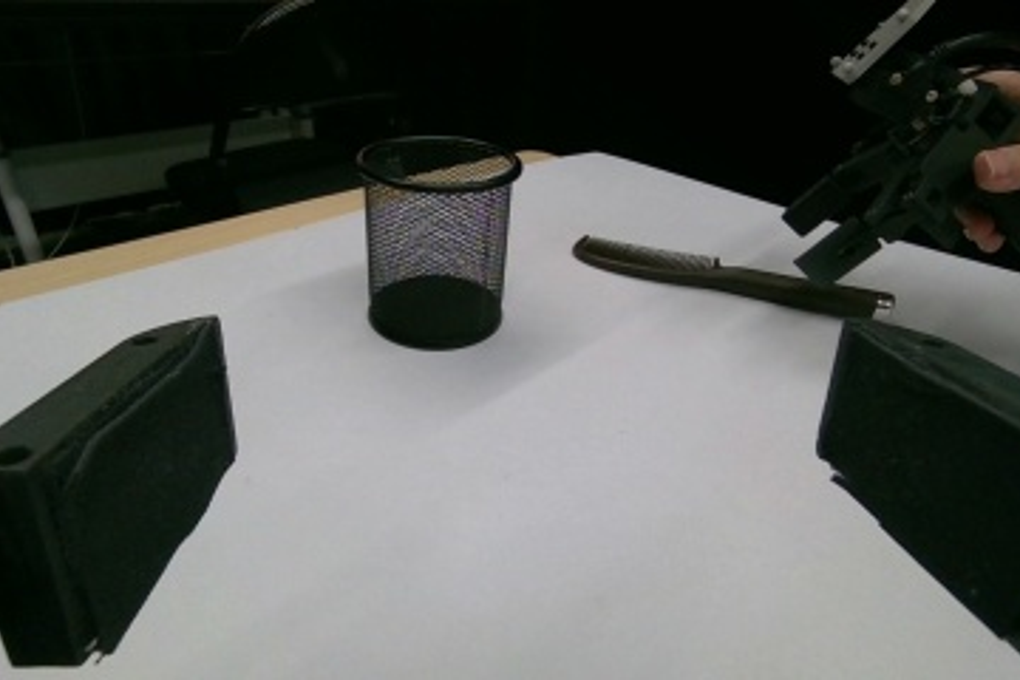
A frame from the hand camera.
**Question:** If a detector's box slid from the thin dark comb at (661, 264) onto the cup by mistake, did it slide left or right?
**Answer:** Left.

**Question:** Which has fewer pixel columns between it and the image's right edge: the thin dark comb or the cup?
**Answer:** The thin dark comb.

